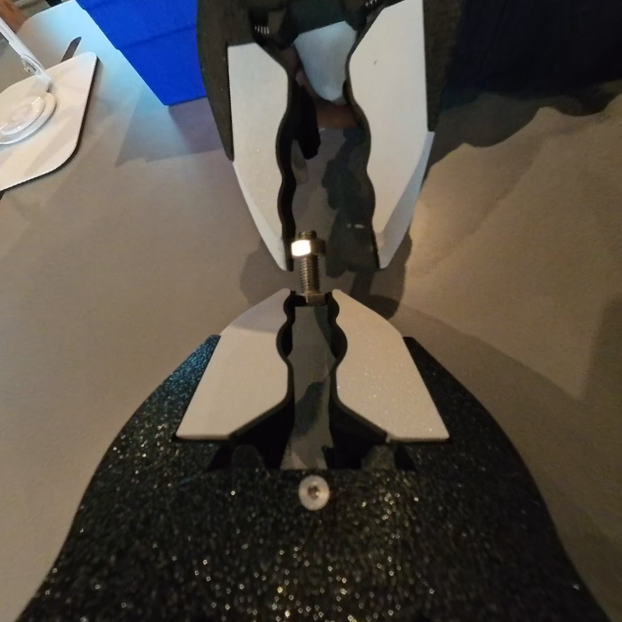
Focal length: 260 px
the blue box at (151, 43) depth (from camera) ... 8.6 inches
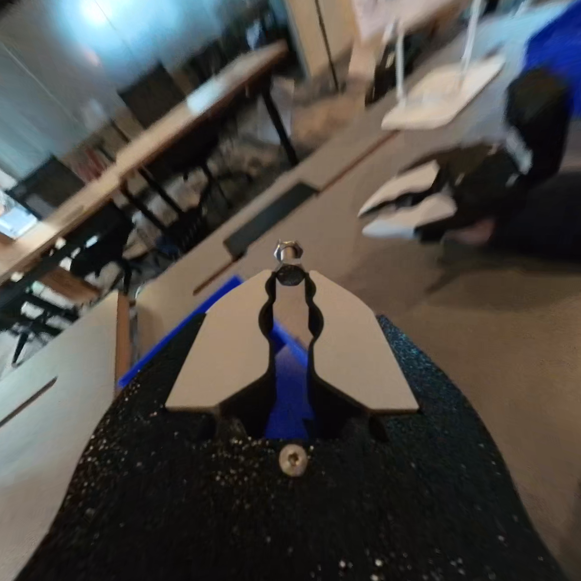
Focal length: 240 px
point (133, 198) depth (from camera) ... 67.9 inches
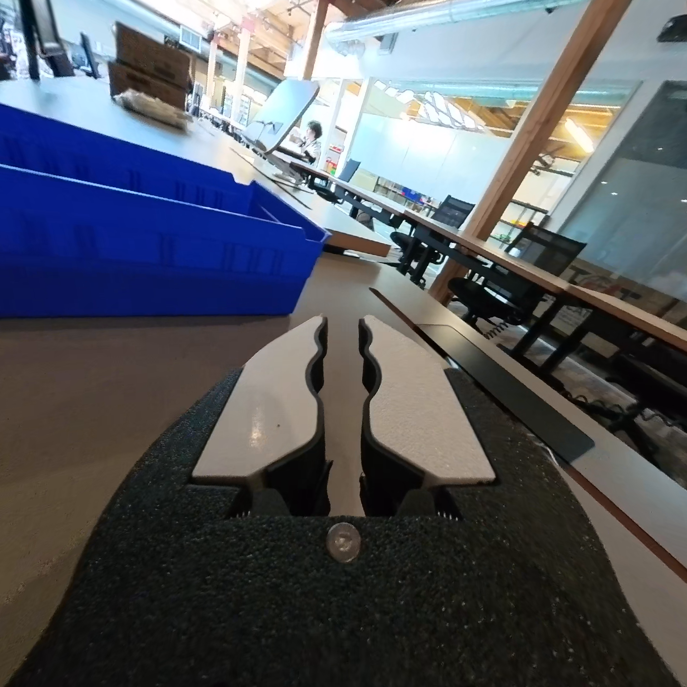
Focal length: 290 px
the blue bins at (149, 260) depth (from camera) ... 8.7 inches
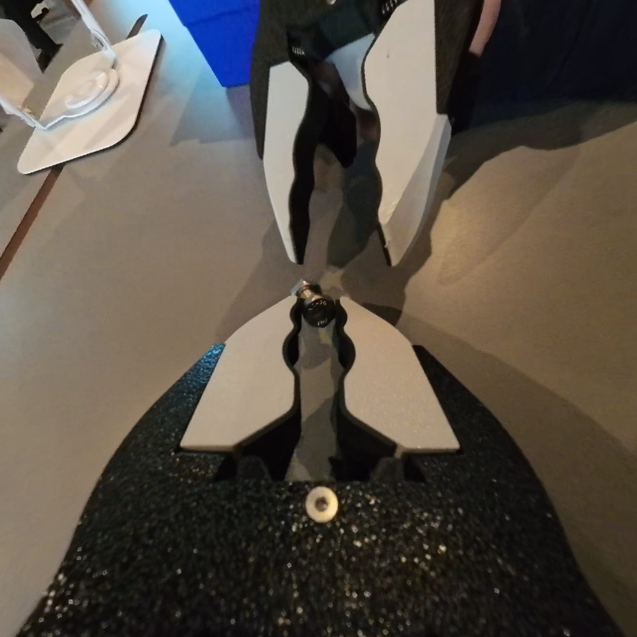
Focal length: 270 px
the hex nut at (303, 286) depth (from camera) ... 5.7 inches
